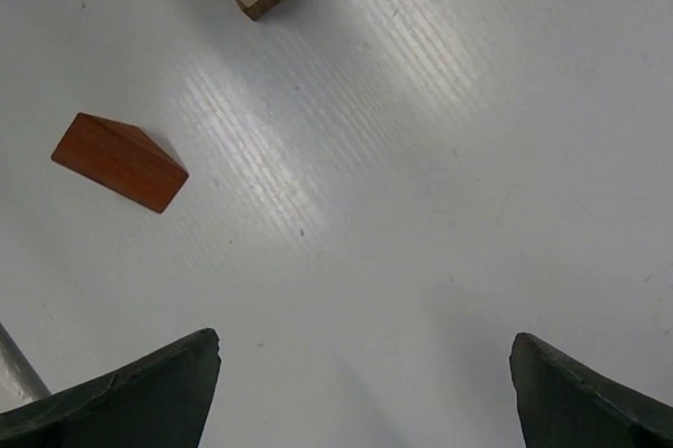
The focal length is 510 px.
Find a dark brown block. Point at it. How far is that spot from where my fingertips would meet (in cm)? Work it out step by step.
Where the fingertips would meet: pixel (363, 343), depth ≈ 14.9 cm
Dark brown block: pixel (112, 153), depth ≈ 25.8 cm
Forward = object depth - fingertip depth = 25.8 - 14.9 = 10.9 cm
Right of the fingertips ≈ -13.1 cm
Down from the fingertips ≈ -8.3 cm
Straight-line distance = √(forward² + right² + down²) = √(10.9² + (-13.1)² + (-8.3)²) = 19.0 cm
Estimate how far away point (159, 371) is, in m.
0.112
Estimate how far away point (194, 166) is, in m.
0.280
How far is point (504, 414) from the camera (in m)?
0.267
